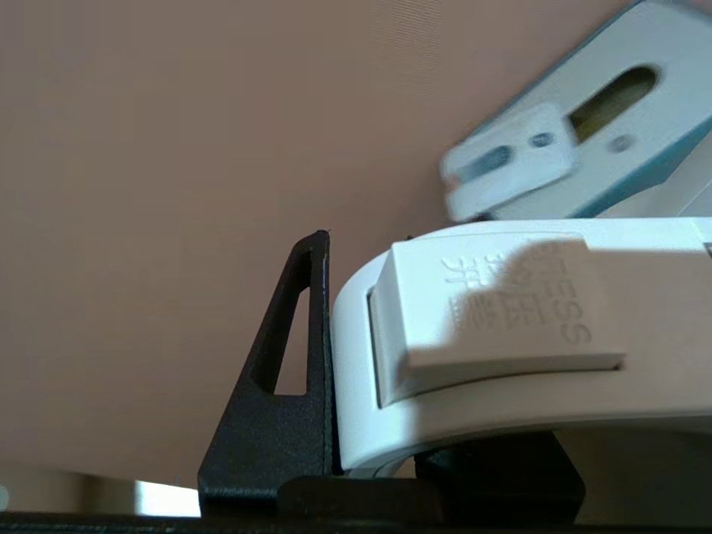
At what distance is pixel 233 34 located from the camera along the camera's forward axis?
0.277 meters

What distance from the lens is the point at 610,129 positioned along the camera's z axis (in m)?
0.307

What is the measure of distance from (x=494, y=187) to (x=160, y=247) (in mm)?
245

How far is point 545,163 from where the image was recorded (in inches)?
12.56

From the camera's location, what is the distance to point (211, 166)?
326 millimetres

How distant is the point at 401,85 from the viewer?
0.332 m

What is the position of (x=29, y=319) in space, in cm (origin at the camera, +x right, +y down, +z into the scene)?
(-26.0, 4.2, 36.4)

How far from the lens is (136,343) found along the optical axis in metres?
0.418

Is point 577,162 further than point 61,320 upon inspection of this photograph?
No

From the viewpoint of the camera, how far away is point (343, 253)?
42.1 centimetres

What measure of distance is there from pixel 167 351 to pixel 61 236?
152mm

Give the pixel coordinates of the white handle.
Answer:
(515,334)

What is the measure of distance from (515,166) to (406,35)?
0.364 feet

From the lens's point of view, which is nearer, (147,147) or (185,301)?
(147,147)

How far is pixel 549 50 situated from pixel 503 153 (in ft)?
0.274

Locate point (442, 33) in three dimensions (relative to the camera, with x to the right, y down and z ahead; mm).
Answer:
(55, -151, 317)

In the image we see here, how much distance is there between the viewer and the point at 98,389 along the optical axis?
17.45 inches
